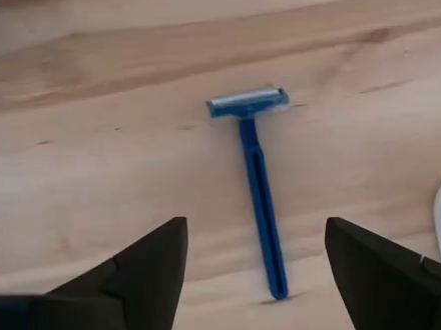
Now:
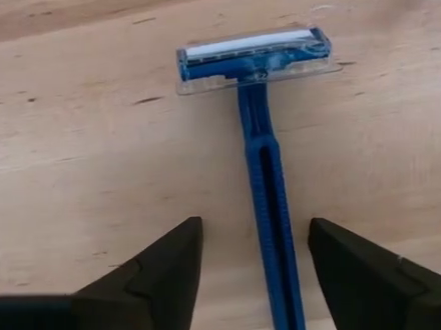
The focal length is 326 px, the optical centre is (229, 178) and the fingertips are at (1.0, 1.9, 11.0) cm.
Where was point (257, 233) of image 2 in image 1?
[252, 205]
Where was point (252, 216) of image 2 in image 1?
[248, 194]
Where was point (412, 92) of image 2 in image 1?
[337, 120]
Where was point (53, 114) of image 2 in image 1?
[130, 137]
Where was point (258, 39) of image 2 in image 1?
[250, 95]
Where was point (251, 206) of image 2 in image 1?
[248, 188]
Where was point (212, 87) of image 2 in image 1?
[225, 120]
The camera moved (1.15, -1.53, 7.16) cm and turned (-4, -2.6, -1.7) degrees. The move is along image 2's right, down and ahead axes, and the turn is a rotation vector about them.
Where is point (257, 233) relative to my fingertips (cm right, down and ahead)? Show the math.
Match in image 1: (252, 205)
Lens distortion: small
Without the rotation = (252, 205) rotated by (4, 2.6, 1.7) degrees = (266, 183)
Shift in y = 183 - 233 = -50 px
Pixels from centre = 183 - 178 = 5 px
Depth = (focal length × move down - pixels from centre × move ahead) / shift = (326 × (-1.53) - 5 × 7.16) / (-50) = (-498.78 - 35.8) / (-50) = -534.58 / (-50) = 10.7 cm
Right of the camera = (x - centre x) × depth / focal length = (257 - 229) × 10.7 / 326 = 0.9 cm
Down from the camera = (y - centre y) × depth / focal length = (233 - 178) × 10.7 / 326 = 1.8 cm
Offset = (right, down, depth) - fingertips = (0.9, 1.8, 10.7) - (1.0, 1.9, 11.0) = (-0.1, -0.1, -0.3) cm
Between the fingers? yes
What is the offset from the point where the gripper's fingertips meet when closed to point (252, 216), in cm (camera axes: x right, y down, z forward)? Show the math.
Match in image 1: (248, 194)
Lens distortion: small
Without the rotation = (248, 194) rotated by (4, 2.6, 1.7) degrees = (263, 172)
Shift in y = 172 - 216 = -44 px
Pixels from centre = 172 - 178 = -6 px
Depth = (focal length × move down - pixels from centre × move ahead) / shift = (326 × (-1.53) - (-6) × 7.16) / (-44) = (-498.78 - (-42.96)) / (-44) = -455.82 / (-44) = 10.4 cm
Right of the camera = (x - centre x) × depth / focal length = (252 - 229) × 10.4 / 326 = 0.7 cm
Down from the camera = (y - centre y) × depth / focal length = (216 - 178) × 10.4 / 326 = 1.2 cm
Offset = (right, down, depth) - fingertips = (0.7, 1.2, 10.4) - (1.0, 1.9, 11.0) = (-0.3, -0.7, -0.6) cm
Between the fingers? yes
